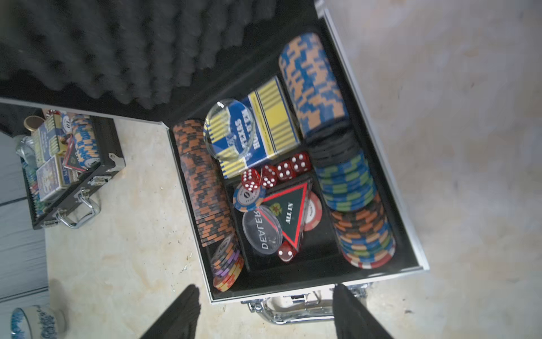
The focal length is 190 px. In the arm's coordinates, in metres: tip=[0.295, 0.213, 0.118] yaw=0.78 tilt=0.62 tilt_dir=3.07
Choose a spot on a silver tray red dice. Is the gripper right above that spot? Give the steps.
Silver tray red dice: at (269, 177)
Where the gripper would land: (314, 230)
Gap right in the image ≈ -0.041 m
Gap up in the image ≈ 0.047 m
Image right, in the arm's axes = (cos(yaw), sin(yaw)) = (cos(0.78), sin(0.78)) = (0.711, 0.703)
Image up, in the arm's axes = (-sin(yaw), cos(yaw)) = (-0.703, 0.711)
Move = gap right × image right + gap up × image up = -0.041 × (0.711, 0.703) + 0.047 × (-0.703, 0.711) = (-0.062, 0.005) m
New position = tip + move = (0.295, 0.213) + (-0.062, 0.005) = (0.233, 0.218) m
Length of the move = √((-0.062)² + 0.005²) = 0.062 m
Lined up (within 0.02 m)? 0.062 ≥ 0.02, so no
